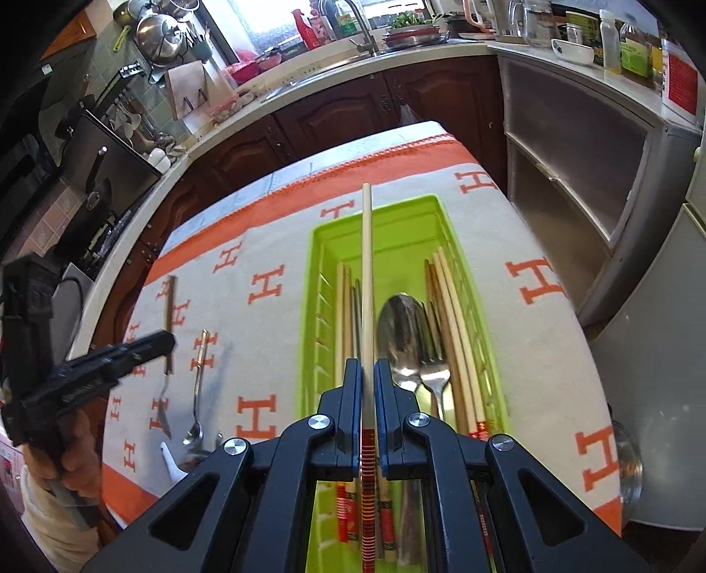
**green tray visible?**
Yep.

**Where in the image do you see a slim metal spoon, and how far from the camera (in mm)? Answer "NOT_FOUND" if you can't see it.**
(201, 366), 259 millimetres

**Which has the lower depth value, the steel spoon at pixel (402, 326) or the spot at pixel (471, 161)? Answer "NOT_FOUND" if you can't see it.**
steel spoon at pixel (402, 326)

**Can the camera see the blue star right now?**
Nope.

**Locate a fork and estimate the distance from the camera (mm). Answer "NOT_FOUND" if you can't see it.**
(435, 379), 169 millimetres

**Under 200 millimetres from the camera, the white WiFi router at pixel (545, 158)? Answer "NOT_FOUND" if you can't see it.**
NOT_FOUND

